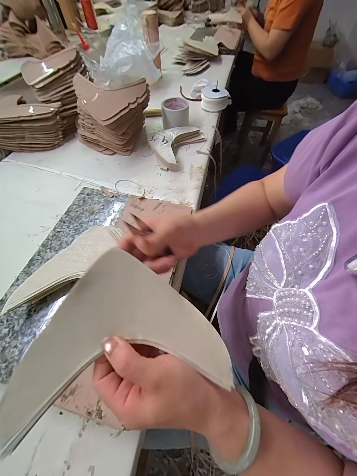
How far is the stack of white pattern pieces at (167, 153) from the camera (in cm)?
55.7
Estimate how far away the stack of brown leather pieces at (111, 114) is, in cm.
53.6
